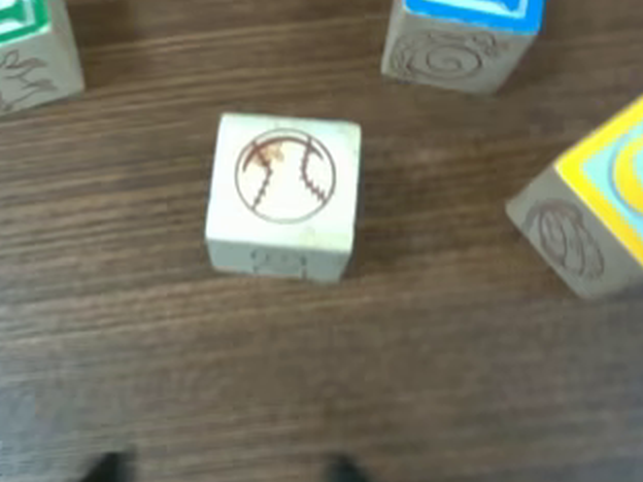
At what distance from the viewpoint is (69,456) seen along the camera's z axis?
5.95 inches

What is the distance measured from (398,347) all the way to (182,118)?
0.081m

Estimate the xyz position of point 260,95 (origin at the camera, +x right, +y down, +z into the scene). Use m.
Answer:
(-0.017, -0.039, 0.179)

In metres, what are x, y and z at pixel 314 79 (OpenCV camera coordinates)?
(-0.003, -0.044, 0.182)

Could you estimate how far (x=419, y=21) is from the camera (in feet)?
0.512

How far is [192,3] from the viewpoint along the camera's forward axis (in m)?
0.185

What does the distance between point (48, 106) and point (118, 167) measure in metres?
0.027

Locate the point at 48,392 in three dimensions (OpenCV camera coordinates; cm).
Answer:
(-6.6, 3.7, 15.4)

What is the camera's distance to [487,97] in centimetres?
18.4

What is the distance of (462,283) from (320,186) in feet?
0.162

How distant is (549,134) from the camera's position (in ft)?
0.598

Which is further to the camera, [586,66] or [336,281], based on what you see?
[586,66]

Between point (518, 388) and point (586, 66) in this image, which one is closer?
point (518, 388)

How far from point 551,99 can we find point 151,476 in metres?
0.139

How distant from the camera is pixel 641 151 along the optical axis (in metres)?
0.149

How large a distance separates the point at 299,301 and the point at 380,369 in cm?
2.5

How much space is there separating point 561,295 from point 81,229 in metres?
0.120

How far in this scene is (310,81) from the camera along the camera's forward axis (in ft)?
0.595

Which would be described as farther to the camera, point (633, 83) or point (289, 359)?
point (633, 83)

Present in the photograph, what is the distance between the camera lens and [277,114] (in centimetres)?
17.8

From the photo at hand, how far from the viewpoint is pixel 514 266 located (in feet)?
0.565
